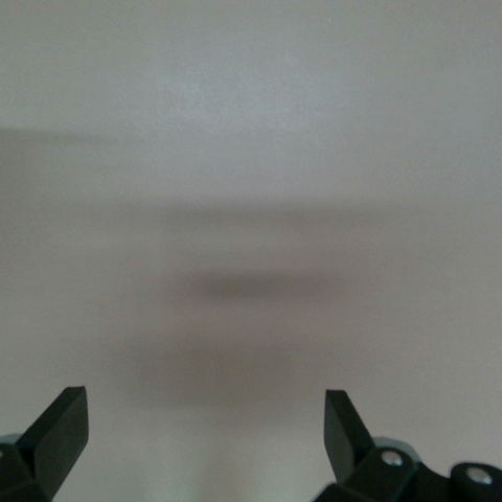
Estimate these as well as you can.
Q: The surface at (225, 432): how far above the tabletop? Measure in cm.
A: 0.0 cm
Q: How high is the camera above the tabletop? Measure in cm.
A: 52.8 cm
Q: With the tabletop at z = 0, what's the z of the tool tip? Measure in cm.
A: 38.4 cm
